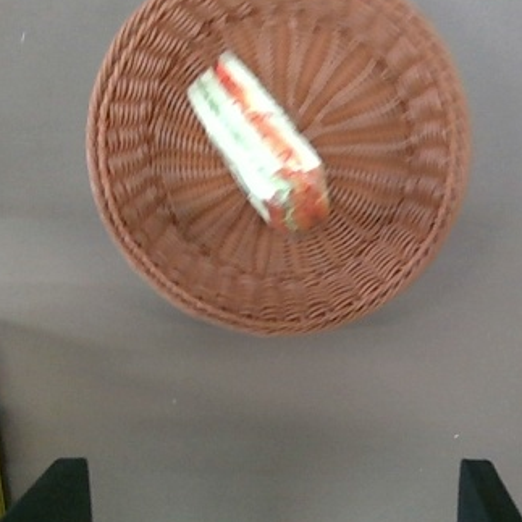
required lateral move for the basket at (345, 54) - right
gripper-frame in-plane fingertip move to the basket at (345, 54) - right 3.0 centimetres, up 16.6 centimetres
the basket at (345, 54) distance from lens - 50.4 centimetres
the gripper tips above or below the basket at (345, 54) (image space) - below
